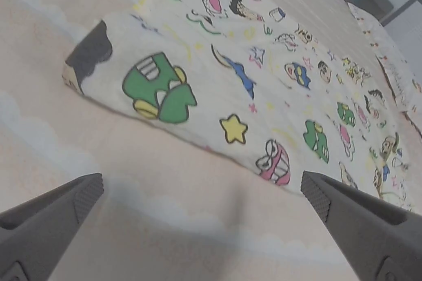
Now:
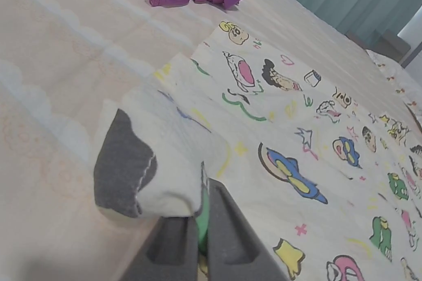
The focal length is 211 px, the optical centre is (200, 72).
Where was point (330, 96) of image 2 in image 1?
[292, 31]
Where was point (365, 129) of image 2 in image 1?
[322, 63]
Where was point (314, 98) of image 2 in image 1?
[274, 29]
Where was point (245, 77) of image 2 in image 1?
[213, 5]
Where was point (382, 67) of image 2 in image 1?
[360, 21]
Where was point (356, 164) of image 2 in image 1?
[306, 86]
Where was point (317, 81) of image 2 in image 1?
[281, 17]
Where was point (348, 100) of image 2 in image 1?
[309, 37]
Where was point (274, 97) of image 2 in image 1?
[235, 22]
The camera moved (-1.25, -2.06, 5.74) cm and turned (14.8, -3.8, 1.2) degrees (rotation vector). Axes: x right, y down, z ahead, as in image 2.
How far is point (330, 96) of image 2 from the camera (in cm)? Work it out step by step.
In image 1: (292, 31)
Lens distortion: too large to triangulate
Estimated depth ≈ 28.3 cm
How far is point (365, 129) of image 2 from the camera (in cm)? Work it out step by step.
In image 1: (322, 63)
Lens distortion: too large to triangulate
Estimated depth ≈ 26.9 cm
